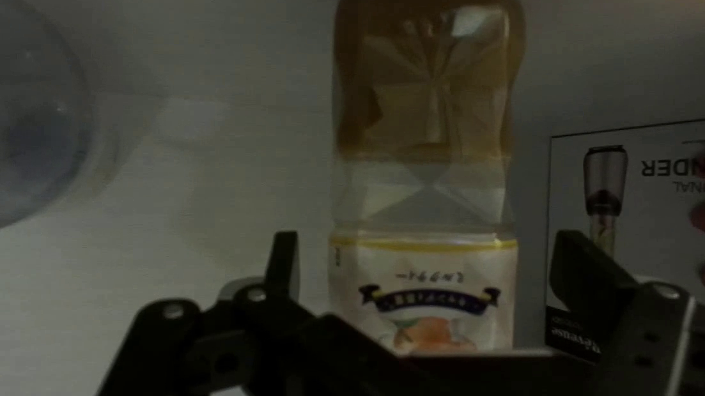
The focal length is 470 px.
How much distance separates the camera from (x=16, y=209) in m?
0.140

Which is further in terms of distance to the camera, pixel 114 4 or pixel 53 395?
pixel 53 395

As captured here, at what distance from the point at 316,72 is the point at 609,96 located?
0.192 m

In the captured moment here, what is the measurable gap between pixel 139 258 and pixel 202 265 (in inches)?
1.68

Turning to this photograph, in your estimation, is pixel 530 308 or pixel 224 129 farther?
pixel 530 308

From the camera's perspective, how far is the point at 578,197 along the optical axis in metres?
0.483

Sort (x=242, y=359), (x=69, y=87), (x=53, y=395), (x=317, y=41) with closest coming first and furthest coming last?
(x=242, y=359)
(x=69, y=87)
(x=317, y=41)
(x=53, y=395)

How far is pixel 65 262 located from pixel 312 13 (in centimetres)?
23.8

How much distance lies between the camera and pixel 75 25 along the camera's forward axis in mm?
180

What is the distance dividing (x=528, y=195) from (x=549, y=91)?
22.6cm

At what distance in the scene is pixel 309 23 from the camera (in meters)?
0.179

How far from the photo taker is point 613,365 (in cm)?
8.5

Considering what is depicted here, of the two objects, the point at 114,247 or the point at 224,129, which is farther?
the point at 224,129

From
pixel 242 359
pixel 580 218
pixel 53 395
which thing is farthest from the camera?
pixel 580 218

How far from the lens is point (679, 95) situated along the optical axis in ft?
0.996

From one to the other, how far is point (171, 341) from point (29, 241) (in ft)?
0.828

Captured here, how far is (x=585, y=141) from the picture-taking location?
0.475 metres

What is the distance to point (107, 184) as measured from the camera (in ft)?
0.999

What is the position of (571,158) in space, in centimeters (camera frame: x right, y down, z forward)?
(22.5, -4.0, 49.0)

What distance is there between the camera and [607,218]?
1.495 ft

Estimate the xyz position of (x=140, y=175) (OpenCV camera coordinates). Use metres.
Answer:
(-0.143, -0.015, 0.314)

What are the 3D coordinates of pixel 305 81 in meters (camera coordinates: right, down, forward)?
(-0.027, -0.068, 0.272)
